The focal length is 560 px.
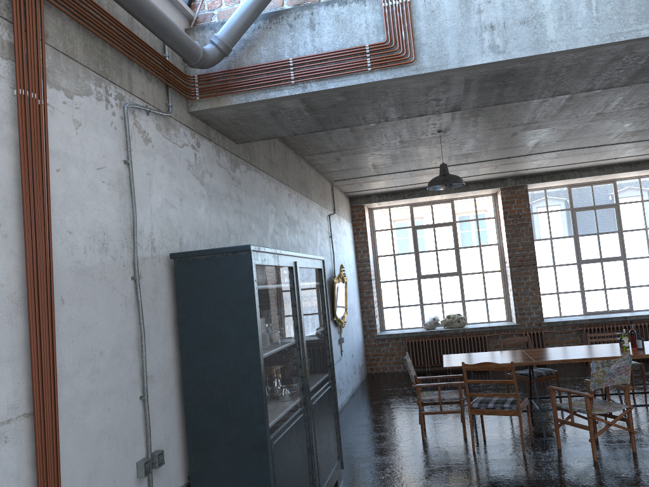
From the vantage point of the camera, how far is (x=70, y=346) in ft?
8.91

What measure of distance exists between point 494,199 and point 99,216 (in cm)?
1085

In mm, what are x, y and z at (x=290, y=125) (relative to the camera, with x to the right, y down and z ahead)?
(-300, -1046, 4972)

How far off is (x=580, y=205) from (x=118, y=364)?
11.5 m

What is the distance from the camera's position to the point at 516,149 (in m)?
9.10

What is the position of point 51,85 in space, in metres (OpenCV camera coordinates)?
(-1.35, -0.78, 2.78)

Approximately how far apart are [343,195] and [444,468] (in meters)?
6.73

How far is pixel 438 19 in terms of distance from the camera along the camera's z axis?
4.01 meters

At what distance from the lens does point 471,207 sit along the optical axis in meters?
12.8

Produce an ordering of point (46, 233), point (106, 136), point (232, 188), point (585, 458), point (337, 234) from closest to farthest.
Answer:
point (46, 233) < point (106, 136) < point (232, 188) < point (585, 458) < point (337, 234)

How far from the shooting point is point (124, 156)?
3.38 m

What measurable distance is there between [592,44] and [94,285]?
3.50 meters

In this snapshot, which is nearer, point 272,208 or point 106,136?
point 106,136

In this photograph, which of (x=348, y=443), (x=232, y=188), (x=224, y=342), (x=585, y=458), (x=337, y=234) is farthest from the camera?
(x=337, y=234)

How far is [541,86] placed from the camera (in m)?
4.55

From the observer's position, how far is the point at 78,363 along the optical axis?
2.76 meters

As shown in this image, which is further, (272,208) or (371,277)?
(371,277)

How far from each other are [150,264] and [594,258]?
36.4ft

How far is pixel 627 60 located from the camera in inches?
163

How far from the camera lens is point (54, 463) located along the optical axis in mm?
2465

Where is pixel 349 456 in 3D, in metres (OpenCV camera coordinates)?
(0.29, 2.47, 6.52)

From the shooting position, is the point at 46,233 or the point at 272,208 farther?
the point at 272,208

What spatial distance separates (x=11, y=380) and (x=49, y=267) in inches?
20.5
